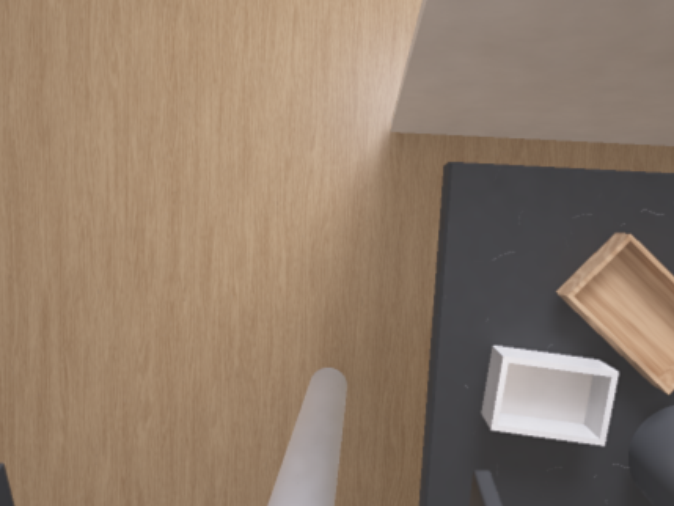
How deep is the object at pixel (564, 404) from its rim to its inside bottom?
2.5 cm
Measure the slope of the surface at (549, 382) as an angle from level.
0 deg
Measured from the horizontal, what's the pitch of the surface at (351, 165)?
0 deg
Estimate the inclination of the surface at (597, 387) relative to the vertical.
2 deg
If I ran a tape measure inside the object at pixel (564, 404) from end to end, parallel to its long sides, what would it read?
6.6 cm
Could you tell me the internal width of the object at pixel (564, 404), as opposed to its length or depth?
4.2 cm
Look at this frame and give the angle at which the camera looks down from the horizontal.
85 deg
